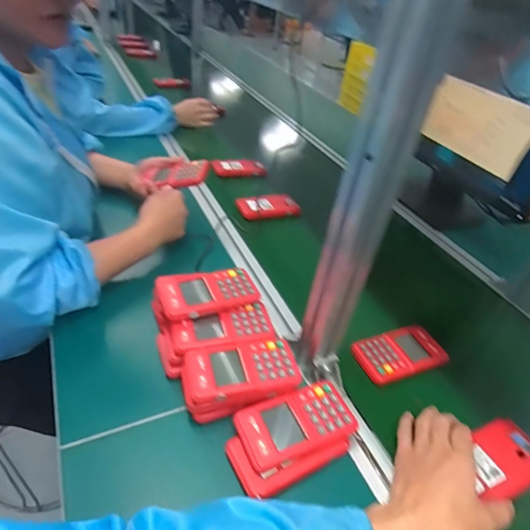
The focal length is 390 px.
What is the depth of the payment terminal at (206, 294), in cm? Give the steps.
Edges: (154, 300), (257, 288)
Real size ≈ 14.4 cm
Apparent size = √((257 − 154)² + (300 − 288)²) = 104 px
Depth = focal length × real size / apparent size = 390 × 14.4 / 104 = 54.0 cm
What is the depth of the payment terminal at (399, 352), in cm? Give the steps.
Edges: (360, 366), (436, 341)
Real size ≈ 11.6 cm
Apparent size = √((436 − 360)² + (366 − 341)²) = 80 px
Depth = focal length × real size / apparent size = 390 × 11.6 / 80 = 56.5 cm
